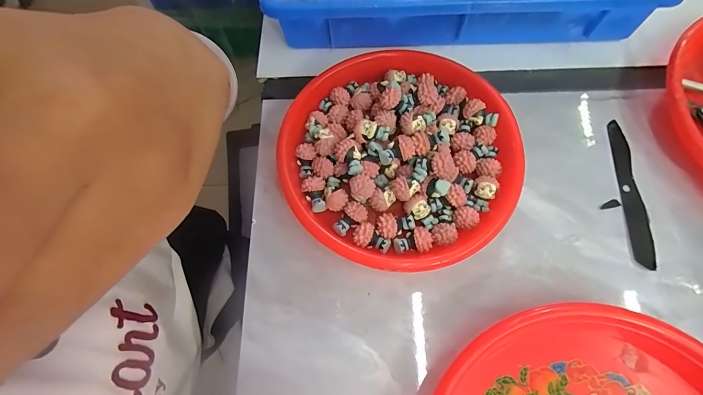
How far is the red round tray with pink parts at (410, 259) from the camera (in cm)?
29.9
